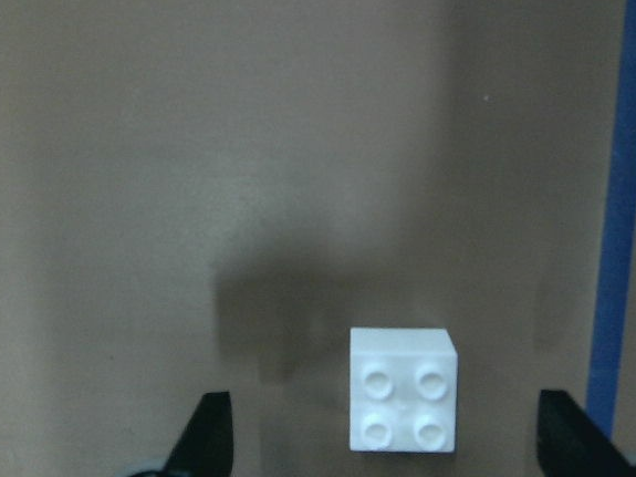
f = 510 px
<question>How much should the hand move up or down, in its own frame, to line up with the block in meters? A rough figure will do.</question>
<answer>0.01 m up</answer>
